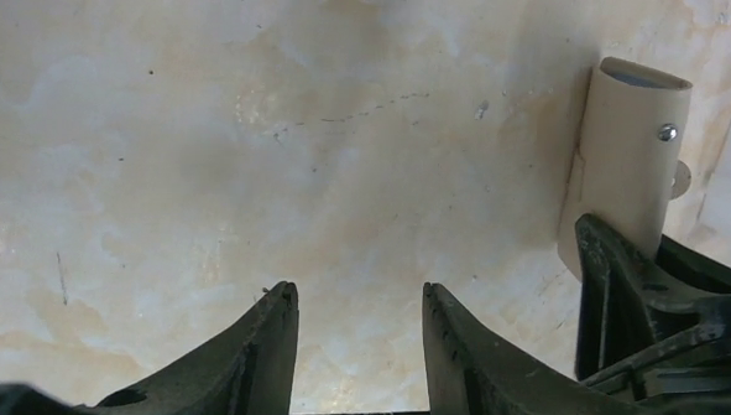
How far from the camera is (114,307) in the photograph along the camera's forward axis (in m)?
0.19

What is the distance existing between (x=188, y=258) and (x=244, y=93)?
64 millimetres

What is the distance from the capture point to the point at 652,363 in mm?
167

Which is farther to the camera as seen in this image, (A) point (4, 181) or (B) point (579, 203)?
(B) point (579, 203)

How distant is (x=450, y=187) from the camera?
24.9 cm

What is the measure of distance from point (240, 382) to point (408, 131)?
160 millimetres

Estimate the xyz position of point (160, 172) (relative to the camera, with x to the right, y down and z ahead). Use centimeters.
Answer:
(-6.9, -1.2, 17.9)

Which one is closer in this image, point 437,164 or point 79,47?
point 79,47

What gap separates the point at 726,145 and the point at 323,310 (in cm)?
29.7

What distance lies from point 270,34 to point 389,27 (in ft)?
0.15

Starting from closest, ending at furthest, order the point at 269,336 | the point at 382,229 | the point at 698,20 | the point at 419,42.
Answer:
the point at 269,336
the point at 419,42
the point at 382,229
the point at 698,20

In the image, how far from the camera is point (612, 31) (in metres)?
0.26

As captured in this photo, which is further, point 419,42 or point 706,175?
point 706,175

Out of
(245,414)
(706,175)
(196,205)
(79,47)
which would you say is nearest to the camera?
(245,414)

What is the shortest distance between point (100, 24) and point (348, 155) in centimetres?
9.7

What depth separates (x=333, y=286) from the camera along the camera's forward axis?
0.774ft

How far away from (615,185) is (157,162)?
7.41 inches

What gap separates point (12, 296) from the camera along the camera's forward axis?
0.17 metres

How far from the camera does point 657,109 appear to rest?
8.25 inches

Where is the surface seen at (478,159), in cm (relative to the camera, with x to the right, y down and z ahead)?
(5.2, -2.2, 25.0)

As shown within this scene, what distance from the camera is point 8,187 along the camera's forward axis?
0.16m

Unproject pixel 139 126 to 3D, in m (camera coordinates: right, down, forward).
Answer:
(-0.073, -0.026, 0.170)

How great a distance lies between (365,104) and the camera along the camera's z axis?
20.9 cm
